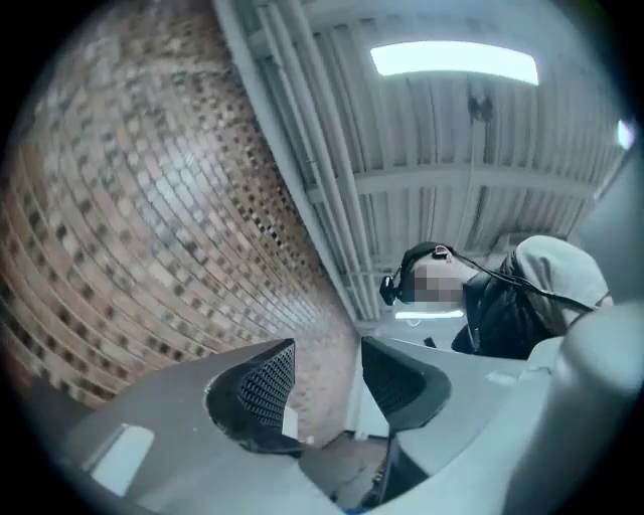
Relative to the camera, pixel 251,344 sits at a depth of 0.826 m.
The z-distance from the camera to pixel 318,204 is 1.716 m.
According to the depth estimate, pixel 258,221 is 0.960 m from the camera.
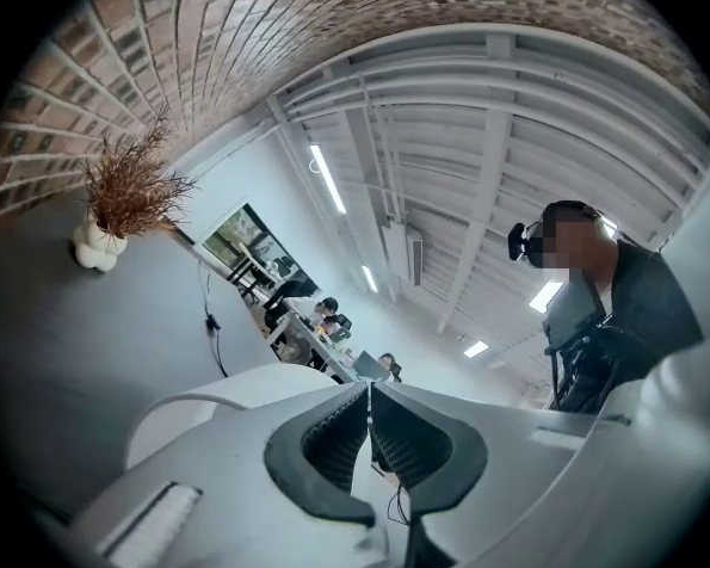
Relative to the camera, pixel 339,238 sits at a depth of 4.257 m.
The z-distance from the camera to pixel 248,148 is 2.490 m.
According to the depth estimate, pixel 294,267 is 4.387 m from the camera.
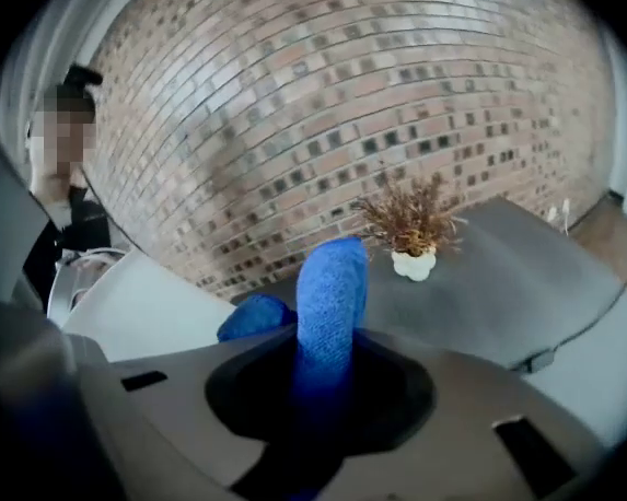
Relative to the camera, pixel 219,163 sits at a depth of 0.514 m.
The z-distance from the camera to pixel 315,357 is 0.080 m.
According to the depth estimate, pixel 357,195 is 0.561 m from the camera.
